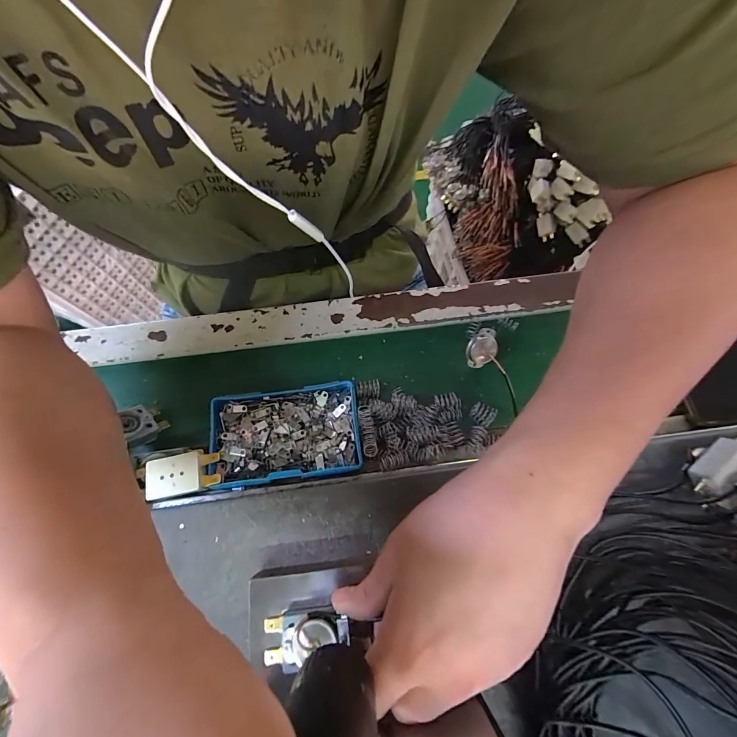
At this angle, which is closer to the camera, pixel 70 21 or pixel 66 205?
pixel 70 21

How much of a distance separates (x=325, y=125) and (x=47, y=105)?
12.7 cm

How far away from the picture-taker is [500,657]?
148 millimetres

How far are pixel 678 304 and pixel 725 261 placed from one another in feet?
0.17

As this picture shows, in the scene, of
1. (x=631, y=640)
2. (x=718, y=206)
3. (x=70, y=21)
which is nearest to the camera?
(x=70, y=21)

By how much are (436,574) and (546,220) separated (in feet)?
2.32

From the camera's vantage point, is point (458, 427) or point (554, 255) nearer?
point (458, 427)

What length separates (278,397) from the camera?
0.29 m

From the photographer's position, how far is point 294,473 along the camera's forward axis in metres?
0.27

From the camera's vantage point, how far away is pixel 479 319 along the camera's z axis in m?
0.33

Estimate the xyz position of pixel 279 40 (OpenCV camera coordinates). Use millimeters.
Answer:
(-40, -149, 159)

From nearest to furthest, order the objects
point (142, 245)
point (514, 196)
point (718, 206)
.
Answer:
point (718, 206)
point (142, 245)
point (514, 196)

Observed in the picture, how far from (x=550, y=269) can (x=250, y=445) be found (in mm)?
730

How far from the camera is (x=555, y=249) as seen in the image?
0.75 meters

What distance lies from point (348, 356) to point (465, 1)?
0.23m

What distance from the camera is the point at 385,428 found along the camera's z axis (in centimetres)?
28.6

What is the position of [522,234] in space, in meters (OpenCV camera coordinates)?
(0.303, -0.264, 0.691)

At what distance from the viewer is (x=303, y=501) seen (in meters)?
0.25

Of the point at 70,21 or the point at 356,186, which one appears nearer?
the point at 70,21

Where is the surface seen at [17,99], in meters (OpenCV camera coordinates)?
(-0.149, -0.114, 0.149)

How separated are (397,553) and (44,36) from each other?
0.27 meters

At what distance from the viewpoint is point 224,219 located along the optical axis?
258 millimetres

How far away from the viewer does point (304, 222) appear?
0.22 metres
